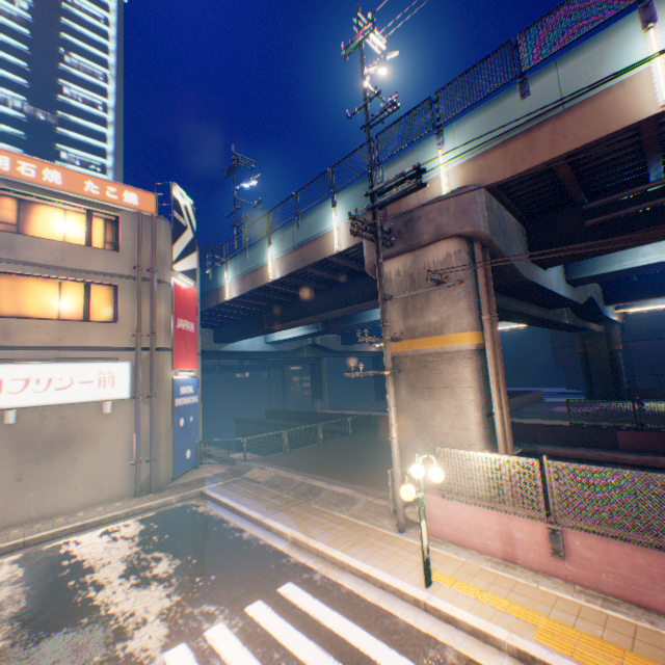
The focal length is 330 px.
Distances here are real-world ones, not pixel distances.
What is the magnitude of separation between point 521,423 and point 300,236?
1437cm

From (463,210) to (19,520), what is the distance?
55.4 ft

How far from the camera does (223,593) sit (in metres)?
6.92

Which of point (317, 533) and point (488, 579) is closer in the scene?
point (488, 579)

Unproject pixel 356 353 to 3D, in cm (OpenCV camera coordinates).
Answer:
(338, 295, 4603)

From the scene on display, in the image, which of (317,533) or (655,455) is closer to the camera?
(317,533)

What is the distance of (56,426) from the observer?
1170 cm

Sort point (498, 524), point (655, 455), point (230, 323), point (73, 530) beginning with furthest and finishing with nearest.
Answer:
1. point (230, 323)
2. point (655, 455)
3. point (73, 530)
4. point (498, 524)

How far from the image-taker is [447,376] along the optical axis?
971 centimetres

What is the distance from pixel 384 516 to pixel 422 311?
606 cm

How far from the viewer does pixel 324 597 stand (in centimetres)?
659

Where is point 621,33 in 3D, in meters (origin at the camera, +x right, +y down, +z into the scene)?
(6.67, -6.89, 7.67)

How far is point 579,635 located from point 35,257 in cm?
1753

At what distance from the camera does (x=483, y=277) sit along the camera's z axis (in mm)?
9562

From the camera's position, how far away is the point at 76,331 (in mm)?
12438

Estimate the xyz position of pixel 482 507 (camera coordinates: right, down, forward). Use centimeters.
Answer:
(325, 379, 719)

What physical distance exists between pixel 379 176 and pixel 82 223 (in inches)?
476

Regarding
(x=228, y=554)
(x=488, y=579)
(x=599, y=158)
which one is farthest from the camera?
(x=599, y=158)

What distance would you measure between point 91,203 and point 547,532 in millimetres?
17901

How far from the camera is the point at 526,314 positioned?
1567cm

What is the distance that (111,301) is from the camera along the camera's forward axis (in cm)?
1386

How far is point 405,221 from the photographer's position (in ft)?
35.4

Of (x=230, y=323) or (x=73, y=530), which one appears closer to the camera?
(x=73, y=530)
